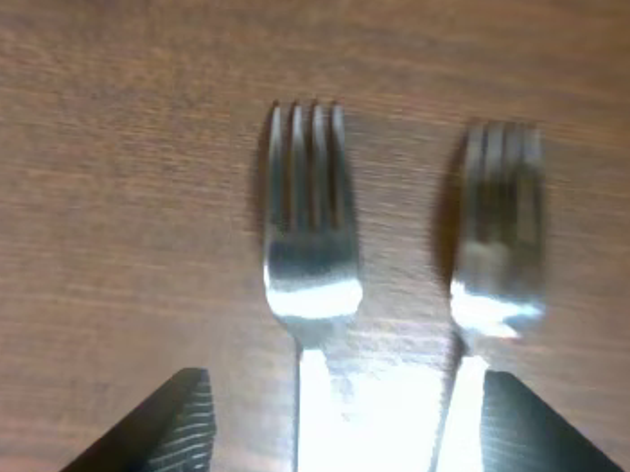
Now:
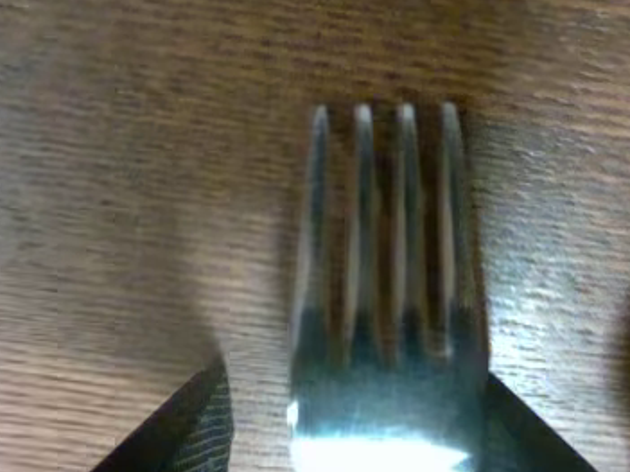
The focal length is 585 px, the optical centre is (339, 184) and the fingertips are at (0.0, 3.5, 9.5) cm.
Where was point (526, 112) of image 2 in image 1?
[364, 107]
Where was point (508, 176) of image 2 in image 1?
[360, 141]
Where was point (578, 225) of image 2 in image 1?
[397, 166]
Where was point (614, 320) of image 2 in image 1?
[422, 219]
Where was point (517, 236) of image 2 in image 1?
[368, 172]
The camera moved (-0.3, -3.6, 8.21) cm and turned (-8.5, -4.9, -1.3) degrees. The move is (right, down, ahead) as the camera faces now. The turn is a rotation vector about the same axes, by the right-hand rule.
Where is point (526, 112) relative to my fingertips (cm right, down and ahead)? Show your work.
Match in image 1: (364, 107)
Lens distortion: small
Corrected for the turn = (364, 107) rotated by (8.5, 4.9, 1.3) degrees = (419, 16)
Shift in x = 419 - 526 = -107 px
Pixels from centre = 419 - 339 = 80 px
Depth = (focal length × move right - pixels from centre × move ahead) / shift = (585 × (-0.3) - 80 × 8.21) / (-107) = (-175.5 - 656.8) / (-107) = -832.3 / (-107) = 7.8 cm
Right of the camera = (x - centre x) × depth / focal length = (526 - 339) × 7.8 / 585 = 2.5 cm
Down from the camera = (y - centre y) × depth / focal length = (112 - 184) × 7.8 / 585 = -1.0 cm
Offset = (right, down, depth) - fingertips = (2.5, -1.0, 7.8) - (0.0, 3.5, 9.5) = (2.5, -4.5, -1.7) cm
Between the fingers? no
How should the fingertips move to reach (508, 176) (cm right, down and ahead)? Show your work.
Match in image 1: (360, 141)
Lens distortion: small
Corrected for the turn = (360, 141) rotated by (8.5, 4.9, 1.3) degrees = (414, 53)
Shift in y = 53 - 176 = -123 px
Pixels from centre = 53 - 184 = -131 px
Depth = (focal length × move down - pixels from centre × move ahead) / shift = (585 × (-3.6) - (-131) × 8.21) / (-123) = (-2106 - (-1075.51)) / (-123) = -1030.49 / (-123) = 8.4 cm
Right of the camera = (x - centre x) × depth / focal length = (508 - 339) × 8.4 / 585 = 2.4 cm
Down from the camera = (y - centre y) × depth / focal length = (176 - 184) × 8.4 / 585 = -0.1 cm
Offset = (right, down, depth) - fingertips = (2.4, -0.1, 8.4) - (0.0, 3.5, 9.5) = (2.4, -3.6, -1.1) cm
Between the fingers? no
